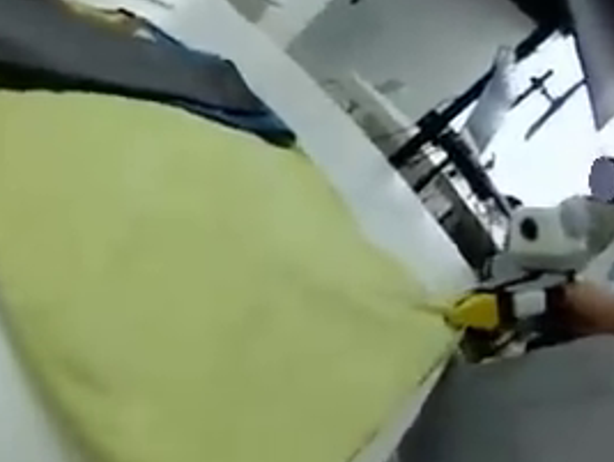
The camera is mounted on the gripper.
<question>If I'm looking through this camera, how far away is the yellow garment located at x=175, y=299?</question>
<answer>The depth at the yellow garment located at x=175, y=299 is 7.5 inches.</answer>
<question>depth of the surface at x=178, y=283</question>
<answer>The range from the camera to the surface at x=178, y=283 is 7.9 inches.</answer>
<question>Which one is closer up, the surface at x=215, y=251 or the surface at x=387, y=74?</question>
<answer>Measured from the camera, the closer of the surface at x=215, y=251 and the surface at x=387, y=74 is the surface at x=215, y=251.</answer>
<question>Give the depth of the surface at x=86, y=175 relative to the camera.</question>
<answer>The camera sees the surface at x=86, y=175 at a depth of 8.1 inches.</answer>
